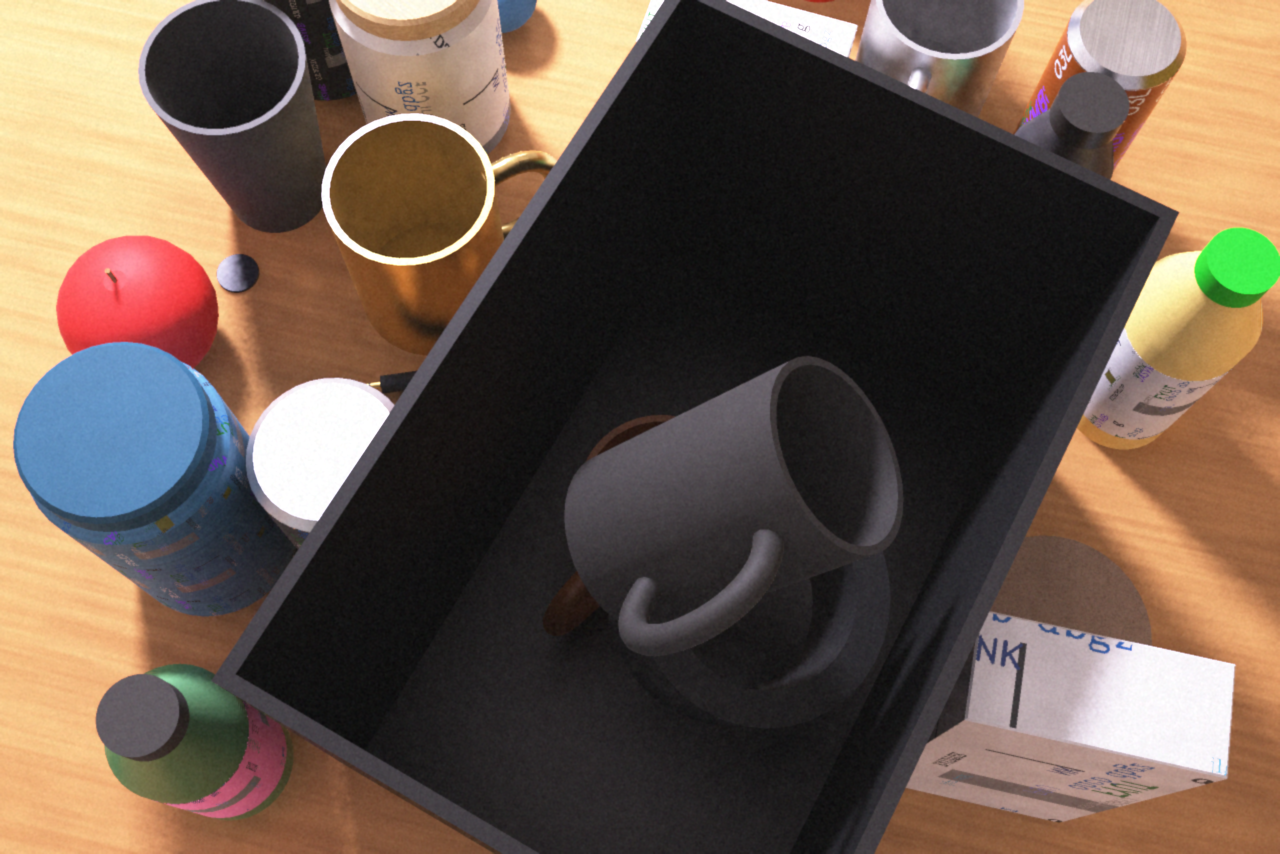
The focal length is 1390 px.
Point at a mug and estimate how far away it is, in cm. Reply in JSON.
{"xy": [733, 504], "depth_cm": 43.5}
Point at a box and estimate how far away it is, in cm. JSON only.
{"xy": [1076, 723], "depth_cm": 45.8}
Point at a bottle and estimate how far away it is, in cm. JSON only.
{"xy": [1182, 337], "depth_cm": 58.4}
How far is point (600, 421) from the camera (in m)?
0.688
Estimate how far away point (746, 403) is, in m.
0.440
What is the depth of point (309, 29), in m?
0.688
